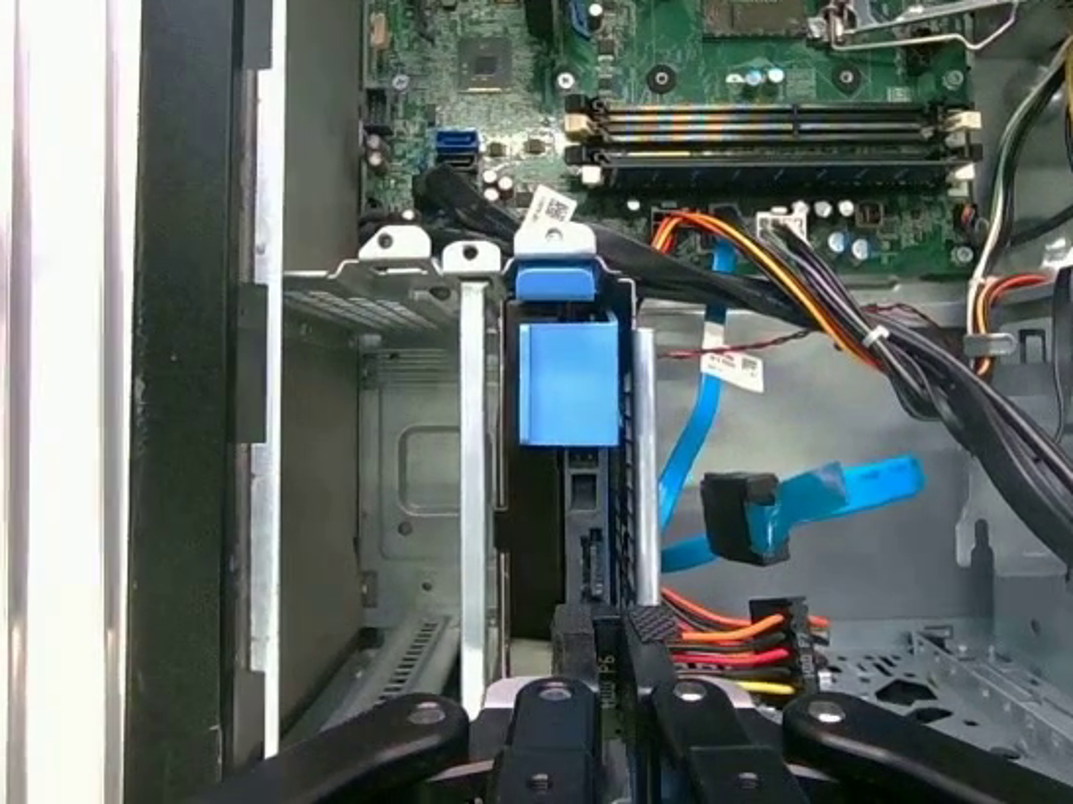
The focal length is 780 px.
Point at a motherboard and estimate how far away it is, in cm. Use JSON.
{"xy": [599, 38], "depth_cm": 31.4}
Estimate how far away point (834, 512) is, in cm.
19.6
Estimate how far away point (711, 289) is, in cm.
24.9
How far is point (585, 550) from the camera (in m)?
0.168
